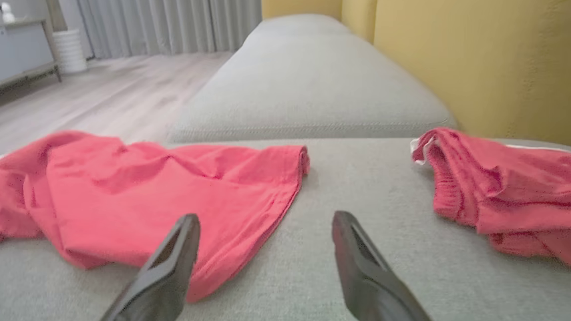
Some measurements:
From where the picture was taken, the spot at (175, 103) is about 78 inches away.
The camera sees the spot at (287, 161) at a depth of 12 inches.
The estimated depth of the spot at (523, 212) from the camera is 8 inches.
Measured from the camera, the spot at (482, 251) is 9 inches away.
